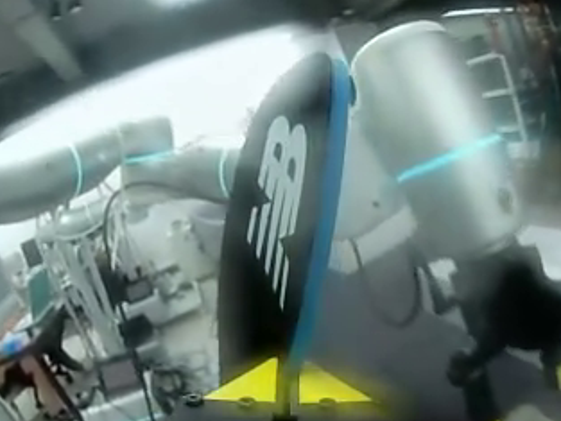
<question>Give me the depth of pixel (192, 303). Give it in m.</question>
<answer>3.59 metres</answer>
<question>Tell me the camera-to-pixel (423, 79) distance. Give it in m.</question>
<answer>0.26 metres</answer>
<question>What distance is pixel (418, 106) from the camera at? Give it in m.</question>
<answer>0.26 metres</answer>
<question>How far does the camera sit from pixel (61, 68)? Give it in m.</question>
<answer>3.91 metres</answer>
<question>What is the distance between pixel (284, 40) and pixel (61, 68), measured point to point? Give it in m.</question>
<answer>2.92 metres</answer>
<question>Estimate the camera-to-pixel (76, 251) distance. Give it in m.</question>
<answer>1.86 metres</answer>
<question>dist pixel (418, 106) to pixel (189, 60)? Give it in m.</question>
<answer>4.77 metres</answer>
